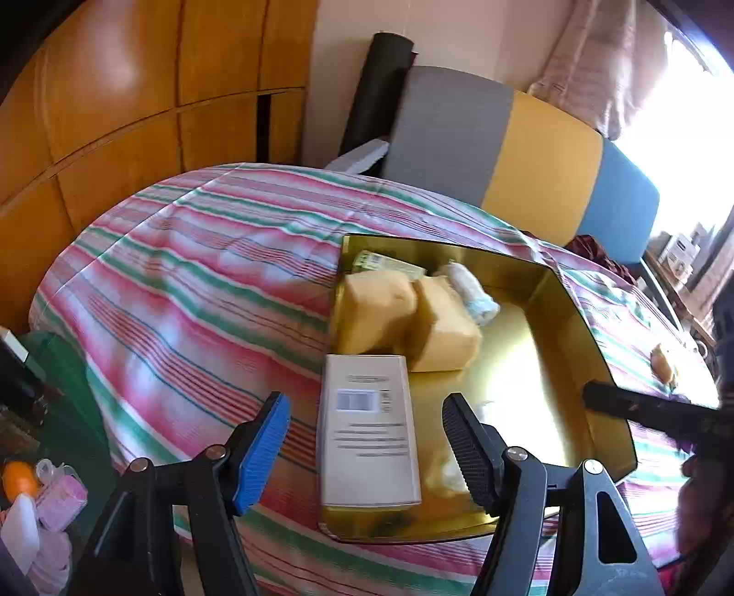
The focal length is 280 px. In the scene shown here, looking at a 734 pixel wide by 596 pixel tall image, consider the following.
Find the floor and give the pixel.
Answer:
(86, 446)

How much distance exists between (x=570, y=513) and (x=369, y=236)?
287mm

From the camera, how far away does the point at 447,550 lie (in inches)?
5.61

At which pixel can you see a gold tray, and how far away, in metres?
[578, 321], 0.255 metres

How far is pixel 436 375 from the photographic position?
9.57 inches

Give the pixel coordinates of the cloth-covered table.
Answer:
(193,284)

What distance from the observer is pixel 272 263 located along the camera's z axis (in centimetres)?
31.4

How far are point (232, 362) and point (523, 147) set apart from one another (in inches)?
40.11

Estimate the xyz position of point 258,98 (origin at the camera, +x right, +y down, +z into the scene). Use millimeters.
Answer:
(-387, -813, 733)

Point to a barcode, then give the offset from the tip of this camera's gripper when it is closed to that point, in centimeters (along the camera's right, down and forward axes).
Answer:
(357, 400), offset (-0.4, 1.2, 3.1)

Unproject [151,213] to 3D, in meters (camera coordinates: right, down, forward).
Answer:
(-0.385, -0.195, 0.373)

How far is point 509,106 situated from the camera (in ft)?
2.12

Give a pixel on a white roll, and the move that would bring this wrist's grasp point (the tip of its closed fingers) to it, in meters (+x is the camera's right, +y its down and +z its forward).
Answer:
[473, 289], offset (0.109, -0.067, 0.138)

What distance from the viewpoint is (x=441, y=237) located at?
405 millimetres

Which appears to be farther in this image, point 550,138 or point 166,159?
point 550,138

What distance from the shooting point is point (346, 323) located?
0.21 meters

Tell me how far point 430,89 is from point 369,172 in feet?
1.30

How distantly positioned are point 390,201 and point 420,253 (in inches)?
7.87

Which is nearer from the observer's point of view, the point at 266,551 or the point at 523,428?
the point at 266,551

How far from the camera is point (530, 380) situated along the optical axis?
0.824ft

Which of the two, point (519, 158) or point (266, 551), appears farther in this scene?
point (519, 158)

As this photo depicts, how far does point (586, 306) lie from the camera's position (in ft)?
1.19

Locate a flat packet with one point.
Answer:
(386, 264)
